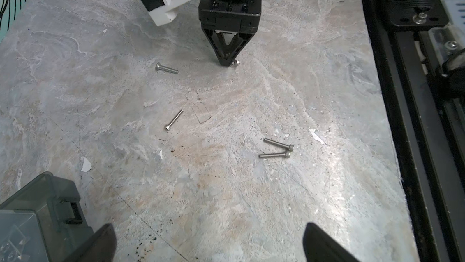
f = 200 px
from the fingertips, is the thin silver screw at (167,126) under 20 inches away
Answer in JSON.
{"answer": true}
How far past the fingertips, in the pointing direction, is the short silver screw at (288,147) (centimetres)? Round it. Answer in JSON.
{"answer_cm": 14}
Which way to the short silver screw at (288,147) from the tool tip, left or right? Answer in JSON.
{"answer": "right"}
